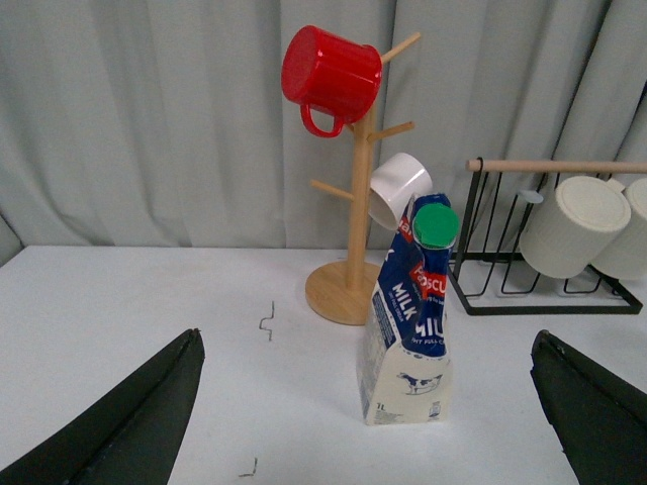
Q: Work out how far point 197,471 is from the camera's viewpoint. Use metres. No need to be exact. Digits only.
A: 0.33
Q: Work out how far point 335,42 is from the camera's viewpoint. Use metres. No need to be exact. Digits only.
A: 0.35
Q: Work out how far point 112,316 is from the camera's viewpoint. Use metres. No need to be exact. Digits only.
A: 0.49
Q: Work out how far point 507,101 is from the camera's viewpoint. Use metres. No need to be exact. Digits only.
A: 0.50
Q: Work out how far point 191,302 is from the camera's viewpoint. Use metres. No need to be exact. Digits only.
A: 0.52
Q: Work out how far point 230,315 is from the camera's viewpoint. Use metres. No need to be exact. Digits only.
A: 0.50
